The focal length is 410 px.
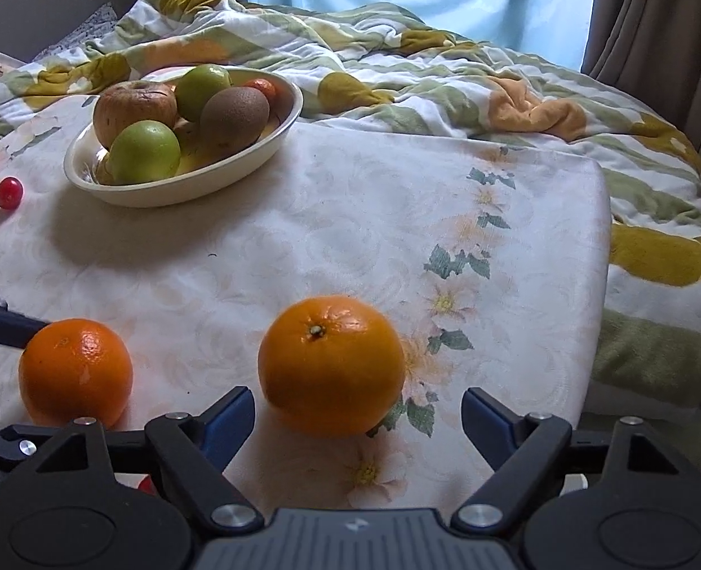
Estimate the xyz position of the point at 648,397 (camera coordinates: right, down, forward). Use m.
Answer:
(0.288, 0.108, 0.321)

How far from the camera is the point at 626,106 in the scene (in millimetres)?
785

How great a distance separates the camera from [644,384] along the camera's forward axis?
1.050 ft

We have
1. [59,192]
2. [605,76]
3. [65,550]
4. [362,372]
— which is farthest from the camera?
[605,76]

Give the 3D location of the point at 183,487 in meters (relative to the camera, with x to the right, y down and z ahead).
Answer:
(-0.028, 0.034, 0.061)

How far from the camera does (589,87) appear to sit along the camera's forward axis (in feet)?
2.849

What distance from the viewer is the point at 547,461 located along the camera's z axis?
0.230 ft

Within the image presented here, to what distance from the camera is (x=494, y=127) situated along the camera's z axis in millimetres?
680

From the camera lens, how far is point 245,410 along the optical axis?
5.03 inches

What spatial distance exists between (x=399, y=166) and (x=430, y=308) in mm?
124

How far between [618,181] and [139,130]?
67.5cm

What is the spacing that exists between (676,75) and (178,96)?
127.9cm

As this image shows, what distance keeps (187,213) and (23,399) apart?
15.8 cm

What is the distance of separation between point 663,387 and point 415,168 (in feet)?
1.021

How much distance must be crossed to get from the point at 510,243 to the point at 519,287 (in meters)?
0.036

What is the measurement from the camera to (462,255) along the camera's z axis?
0.230 metres

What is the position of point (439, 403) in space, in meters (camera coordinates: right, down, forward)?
(0.038, 0.051, 0.173)

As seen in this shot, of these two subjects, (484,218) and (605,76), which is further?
(605,76)

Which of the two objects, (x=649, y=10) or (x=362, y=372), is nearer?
(x=362, y=372)

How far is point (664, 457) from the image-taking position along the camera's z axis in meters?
0.063

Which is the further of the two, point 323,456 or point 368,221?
point 368,221

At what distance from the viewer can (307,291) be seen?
21.6 centimetres

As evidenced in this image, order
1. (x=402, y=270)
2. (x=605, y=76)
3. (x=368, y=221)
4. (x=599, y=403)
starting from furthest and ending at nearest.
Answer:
1. (x=605, y=76)
2. (x=599, y=403)
3. (x=368, y=221)
4. (x=402, y=270)
